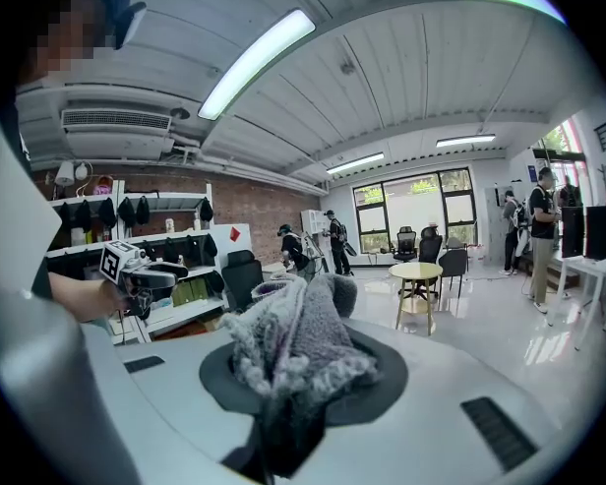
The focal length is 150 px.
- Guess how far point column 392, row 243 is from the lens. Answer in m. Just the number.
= 4.17
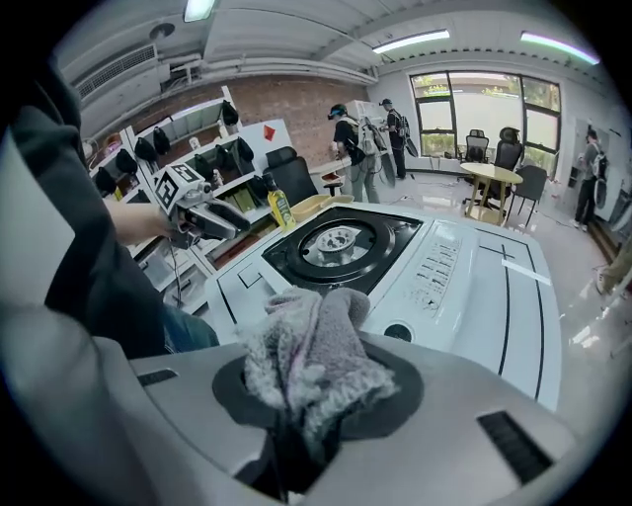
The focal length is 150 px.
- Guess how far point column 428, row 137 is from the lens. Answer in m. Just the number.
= 2.80
